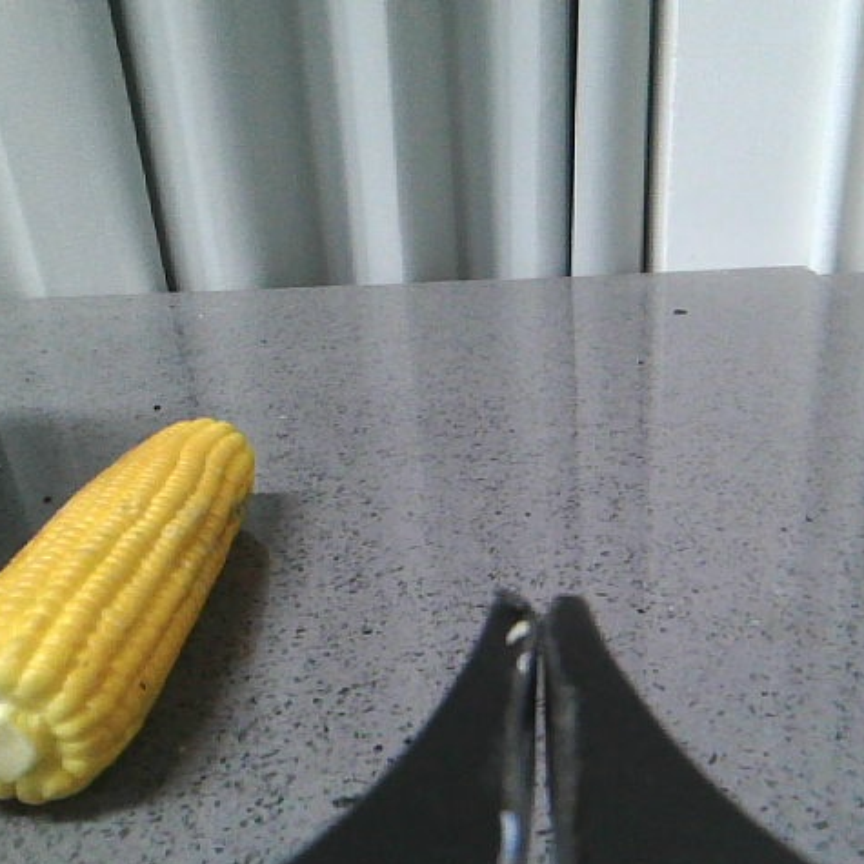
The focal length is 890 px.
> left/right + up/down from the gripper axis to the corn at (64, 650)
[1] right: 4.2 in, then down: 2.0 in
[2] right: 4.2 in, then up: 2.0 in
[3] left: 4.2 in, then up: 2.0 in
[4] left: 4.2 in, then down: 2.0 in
[4]
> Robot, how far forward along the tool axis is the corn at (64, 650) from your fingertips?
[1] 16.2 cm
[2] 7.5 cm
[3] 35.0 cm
[2]
